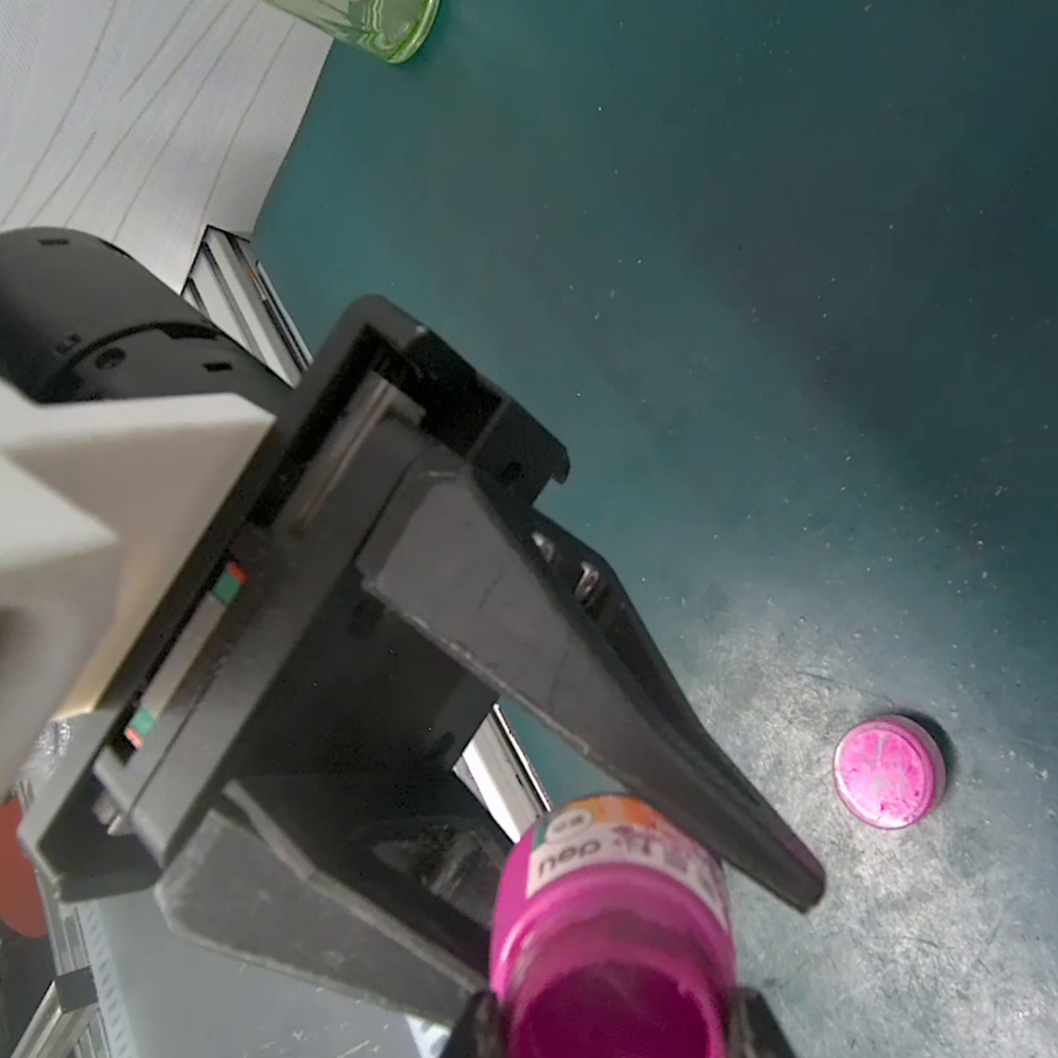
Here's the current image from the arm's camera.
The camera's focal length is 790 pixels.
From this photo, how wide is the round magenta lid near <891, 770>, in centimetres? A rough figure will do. Just about 4 cm.
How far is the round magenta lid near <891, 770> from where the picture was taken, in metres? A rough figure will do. 0.26 m or so.
